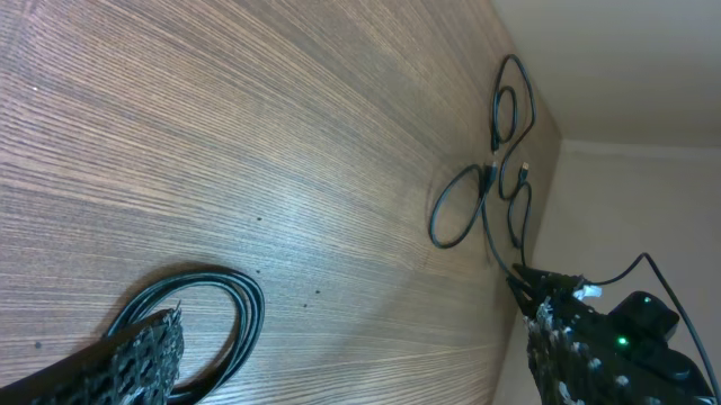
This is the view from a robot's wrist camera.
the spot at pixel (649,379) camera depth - 0.063 metres
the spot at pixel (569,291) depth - 0.559 metres
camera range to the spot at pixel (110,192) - 0.213 metres
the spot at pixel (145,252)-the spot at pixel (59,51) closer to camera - The spot at pixel (59,51)
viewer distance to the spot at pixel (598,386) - 0.070 metres
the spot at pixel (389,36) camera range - 0.364 metres
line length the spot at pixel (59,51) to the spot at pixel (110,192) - 0.078 metres
